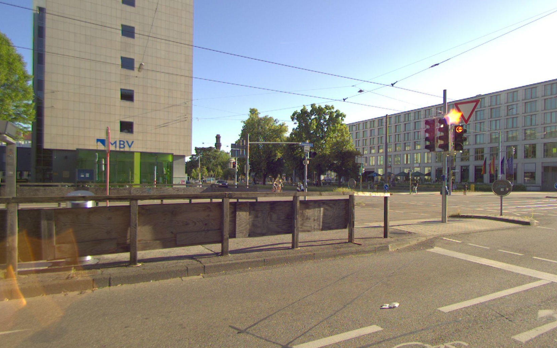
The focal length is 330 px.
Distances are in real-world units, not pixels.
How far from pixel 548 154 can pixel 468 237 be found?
264 feet

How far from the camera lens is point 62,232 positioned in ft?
15.6

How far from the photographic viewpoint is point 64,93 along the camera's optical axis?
112 ft

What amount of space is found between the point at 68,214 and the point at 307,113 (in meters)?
63.7

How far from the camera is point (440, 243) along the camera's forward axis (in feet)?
24.5

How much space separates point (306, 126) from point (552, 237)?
58385 millimetres

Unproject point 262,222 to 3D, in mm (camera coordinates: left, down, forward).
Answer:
(299, 860, 6187)

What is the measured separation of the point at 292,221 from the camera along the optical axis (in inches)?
255

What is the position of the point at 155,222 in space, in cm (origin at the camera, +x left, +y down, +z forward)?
(193, 74, 533)

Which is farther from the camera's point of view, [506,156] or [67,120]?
[506,156]

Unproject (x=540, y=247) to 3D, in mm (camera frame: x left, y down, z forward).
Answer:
(-5880, 1578, 7179)

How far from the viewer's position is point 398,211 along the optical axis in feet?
48.5

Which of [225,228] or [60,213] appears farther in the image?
[225,228]

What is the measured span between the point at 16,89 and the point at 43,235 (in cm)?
3030

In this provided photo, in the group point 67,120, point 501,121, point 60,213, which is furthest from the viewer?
point 501,121

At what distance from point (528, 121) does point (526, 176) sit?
12.0 m

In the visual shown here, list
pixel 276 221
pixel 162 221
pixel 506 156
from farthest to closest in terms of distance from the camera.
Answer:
pixel 506 156
pixel 276 221
pixel 162 221

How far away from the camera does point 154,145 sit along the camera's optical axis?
37.9 meters

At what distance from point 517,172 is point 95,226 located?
89.9 meters

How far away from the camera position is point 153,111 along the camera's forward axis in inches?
1490

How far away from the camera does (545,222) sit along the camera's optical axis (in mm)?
11012

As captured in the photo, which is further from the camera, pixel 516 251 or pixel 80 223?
pixel 516 251

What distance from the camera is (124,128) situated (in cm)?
3679
